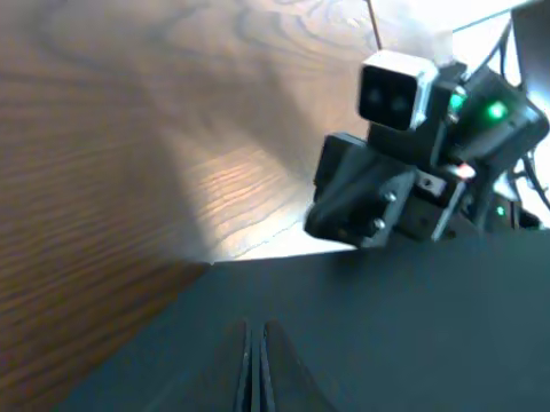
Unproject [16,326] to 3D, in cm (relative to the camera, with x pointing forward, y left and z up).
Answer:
(21.0, 15.4, -7.2)

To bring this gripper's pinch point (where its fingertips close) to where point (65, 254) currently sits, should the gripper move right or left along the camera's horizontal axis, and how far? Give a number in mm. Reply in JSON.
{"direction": "left", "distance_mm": 134}

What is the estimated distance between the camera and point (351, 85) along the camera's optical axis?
72.7 cm

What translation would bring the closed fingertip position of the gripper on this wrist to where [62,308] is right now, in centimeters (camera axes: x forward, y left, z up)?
(13.8, 13.2, -3.3)

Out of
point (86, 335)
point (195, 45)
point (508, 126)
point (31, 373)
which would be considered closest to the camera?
point (31, 373)

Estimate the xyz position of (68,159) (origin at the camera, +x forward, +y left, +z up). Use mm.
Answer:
(250, 144, 32)

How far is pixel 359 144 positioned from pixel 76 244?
0.211 m

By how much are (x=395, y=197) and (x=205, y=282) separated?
0.169 metres

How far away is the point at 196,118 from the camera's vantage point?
0.361 m

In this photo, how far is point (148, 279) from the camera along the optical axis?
0.291 metres

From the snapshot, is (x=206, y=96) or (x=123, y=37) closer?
(x=123, y=37)

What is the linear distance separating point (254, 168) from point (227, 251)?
10.9cm

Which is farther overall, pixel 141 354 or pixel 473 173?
pixel 473 173

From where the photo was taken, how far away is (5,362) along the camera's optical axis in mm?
203

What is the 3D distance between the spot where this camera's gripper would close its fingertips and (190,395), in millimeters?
39

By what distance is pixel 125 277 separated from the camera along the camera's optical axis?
27.4 centimetres

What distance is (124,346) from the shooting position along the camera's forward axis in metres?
0.261

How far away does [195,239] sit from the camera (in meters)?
0.338

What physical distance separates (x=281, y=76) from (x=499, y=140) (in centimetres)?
30.1

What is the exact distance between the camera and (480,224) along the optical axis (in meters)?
0.300

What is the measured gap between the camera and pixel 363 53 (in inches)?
31.92

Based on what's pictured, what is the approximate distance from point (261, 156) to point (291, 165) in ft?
0.212

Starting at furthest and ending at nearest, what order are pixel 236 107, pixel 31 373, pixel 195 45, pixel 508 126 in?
pixel 236 107, pixel 195 45, pixel 508 126, pixel 31 373

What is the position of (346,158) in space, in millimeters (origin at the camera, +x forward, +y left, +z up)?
(257, -48, 32)

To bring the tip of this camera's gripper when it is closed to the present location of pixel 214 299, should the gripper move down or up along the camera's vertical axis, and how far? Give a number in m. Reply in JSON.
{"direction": "down", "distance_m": 0.035}

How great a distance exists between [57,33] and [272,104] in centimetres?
27.0

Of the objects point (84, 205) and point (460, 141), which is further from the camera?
point (460, 141)
